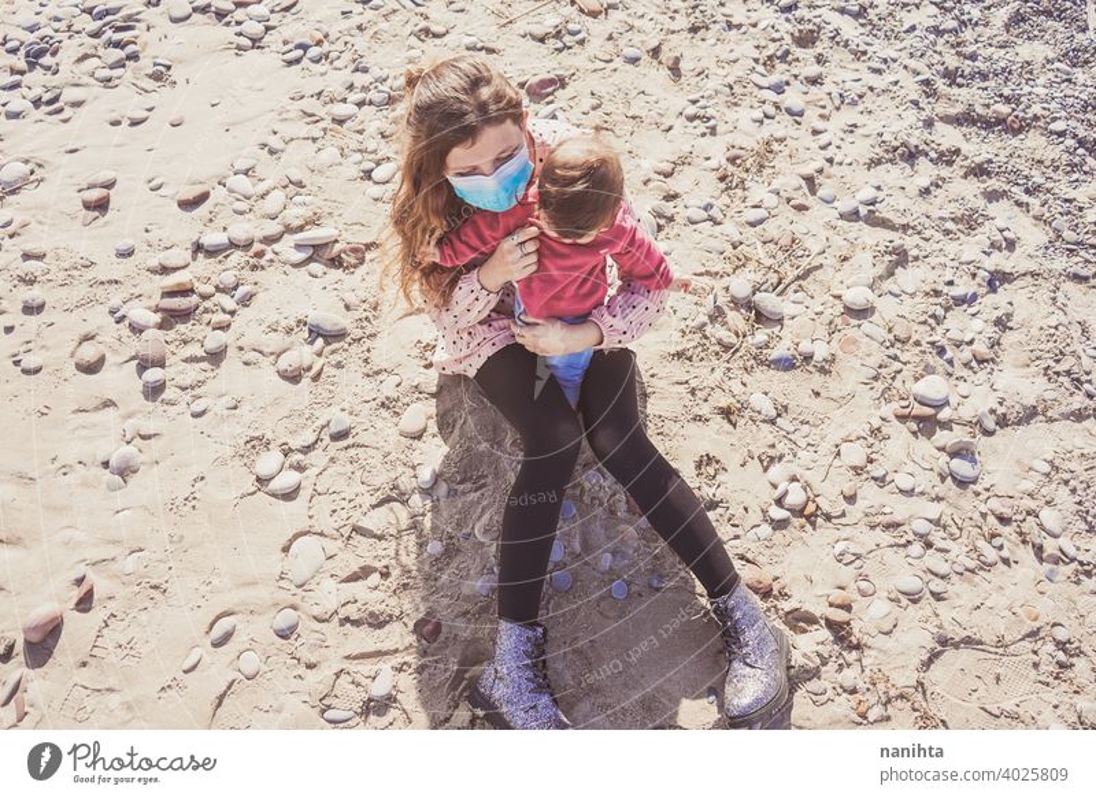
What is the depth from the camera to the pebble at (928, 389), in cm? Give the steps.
Opposite edges: (911, 390), (950, 390)
Real size parallel to the image plane: about 16.8 cm
Size in the image = 950 - 911 = 39 px
Focal length: about 760 px
Depth = focal length * real size / size in the image = 760 * 16.8 / 39 = 327.4 cm
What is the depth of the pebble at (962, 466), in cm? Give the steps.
Opposite edges: (948, 468), (980, 468)
Real size parallel to the image plane: about 13.4 cm
Size in the image = 980 - 948 = 32 px
Depth = focal length * real size / size in the image = 760 * 13.4 / 32 = 318.2 cm
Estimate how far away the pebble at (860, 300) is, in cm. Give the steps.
Opposite edges: (841, 297), (875, 297)
Real size parallel to the image plane: about 15.9 cm
Size in the image = 875 - 841 = 34 px
Depth = focal length * real size / size in the image = 760 * 15.9 / 34 = 355.4 cm
